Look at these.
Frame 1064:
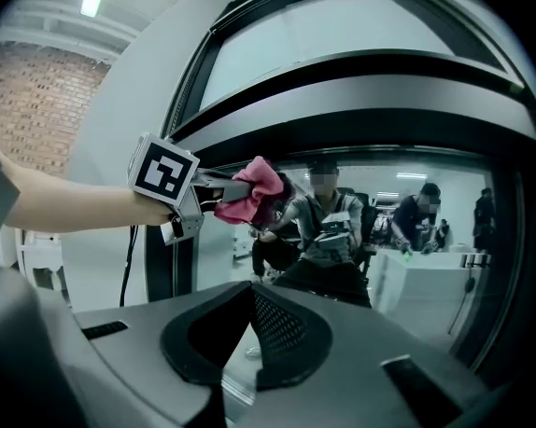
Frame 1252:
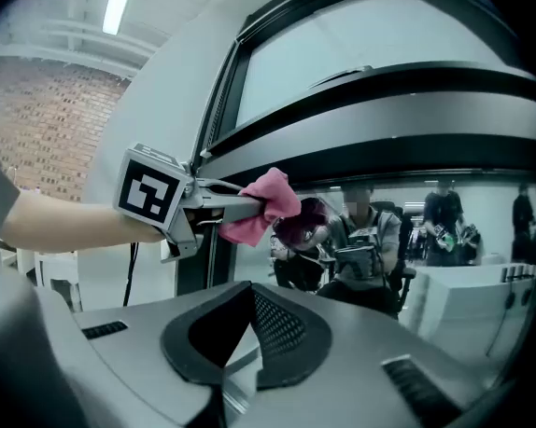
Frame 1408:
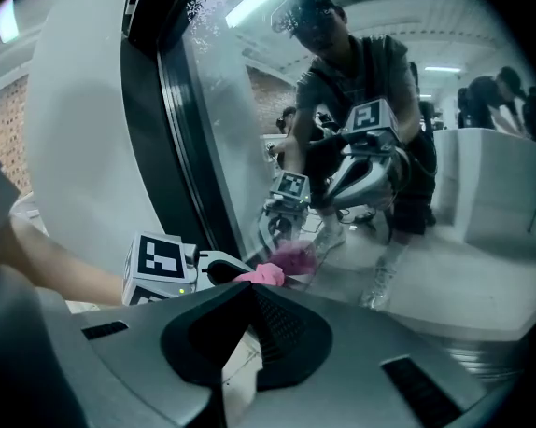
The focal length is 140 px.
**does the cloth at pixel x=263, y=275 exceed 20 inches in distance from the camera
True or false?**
false

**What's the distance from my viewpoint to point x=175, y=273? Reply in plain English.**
Looks like 4.9 inches.

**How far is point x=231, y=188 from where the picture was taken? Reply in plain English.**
16.4 inches or so.

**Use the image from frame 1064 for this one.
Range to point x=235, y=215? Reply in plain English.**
Roughly 9.8 inches.

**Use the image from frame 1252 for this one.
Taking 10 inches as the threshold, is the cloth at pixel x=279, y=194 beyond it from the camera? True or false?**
false

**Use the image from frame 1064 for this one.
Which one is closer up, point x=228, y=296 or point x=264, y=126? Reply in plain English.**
Point x=228, y=296 is nearer the lens.

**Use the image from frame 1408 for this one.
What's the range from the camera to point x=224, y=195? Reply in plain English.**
Maybe 15.4 inches.

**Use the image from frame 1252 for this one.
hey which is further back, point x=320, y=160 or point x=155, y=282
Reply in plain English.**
That's point x=155, y=282.

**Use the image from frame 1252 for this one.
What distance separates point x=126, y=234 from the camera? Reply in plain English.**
The depth is 4.7 inches.

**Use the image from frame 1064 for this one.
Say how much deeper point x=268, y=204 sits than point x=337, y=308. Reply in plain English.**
About 8.0 inches.

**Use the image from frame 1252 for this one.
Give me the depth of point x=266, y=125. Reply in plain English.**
It's about 8.4 inches away.

